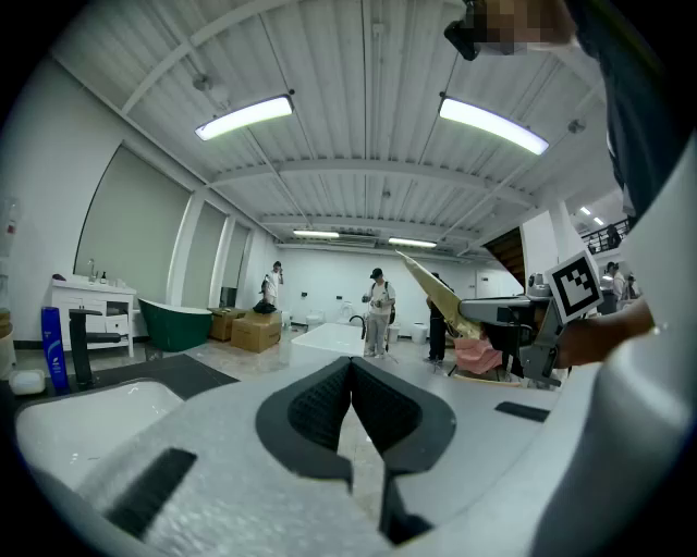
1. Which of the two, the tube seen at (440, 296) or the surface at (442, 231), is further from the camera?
the surface at (442, 231)
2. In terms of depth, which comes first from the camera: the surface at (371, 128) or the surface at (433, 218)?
the surface at (371, 128)
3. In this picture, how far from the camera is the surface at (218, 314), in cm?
247 centimetres
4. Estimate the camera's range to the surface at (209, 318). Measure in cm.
231 centimetres
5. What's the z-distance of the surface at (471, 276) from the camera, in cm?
493 centimetres
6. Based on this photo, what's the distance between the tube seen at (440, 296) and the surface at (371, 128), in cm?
214 centimetres
